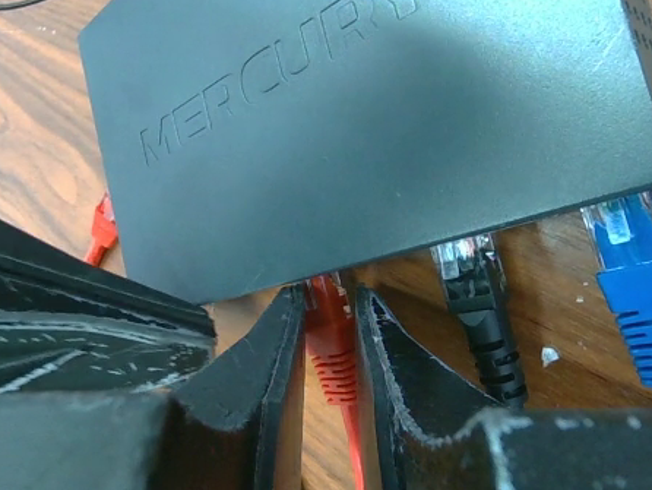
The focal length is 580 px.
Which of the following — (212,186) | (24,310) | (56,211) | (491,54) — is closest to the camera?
(491,54)

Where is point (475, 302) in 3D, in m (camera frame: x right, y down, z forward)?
(0.031, 0.012, 0.118)

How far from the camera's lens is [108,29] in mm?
178

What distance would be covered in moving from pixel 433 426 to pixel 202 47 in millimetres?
132

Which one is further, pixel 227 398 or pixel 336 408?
pixel 336 408

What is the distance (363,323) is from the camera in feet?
0.378

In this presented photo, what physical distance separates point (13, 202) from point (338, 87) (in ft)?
0.814

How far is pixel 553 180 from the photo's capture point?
0.095 m

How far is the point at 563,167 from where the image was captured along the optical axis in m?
0.094

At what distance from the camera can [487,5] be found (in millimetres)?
99

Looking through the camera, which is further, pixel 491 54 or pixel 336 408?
pixel 336 408

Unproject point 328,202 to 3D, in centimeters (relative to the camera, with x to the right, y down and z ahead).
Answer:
(0.1, -0.9, 12.8)

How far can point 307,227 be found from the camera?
13.3 centimetres

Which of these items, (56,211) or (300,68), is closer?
(300,68)

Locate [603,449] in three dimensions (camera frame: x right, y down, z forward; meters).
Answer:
(0.016, 0.012, 0.032)

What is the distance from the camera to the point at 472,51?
0.102 metres

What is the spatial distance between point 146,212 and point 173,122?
1.20 inches

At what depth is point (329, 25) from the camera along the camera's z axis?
12.2 cm

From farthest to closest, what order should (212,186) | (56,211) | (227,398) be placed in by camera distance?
1. (56,211)
2. (212,186)
3. (227,398)

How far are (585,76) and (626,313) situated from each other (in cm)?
4.2

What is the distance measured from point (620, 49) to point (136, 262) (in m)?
0.147

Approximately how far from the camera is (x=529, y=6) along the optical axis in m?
0.094
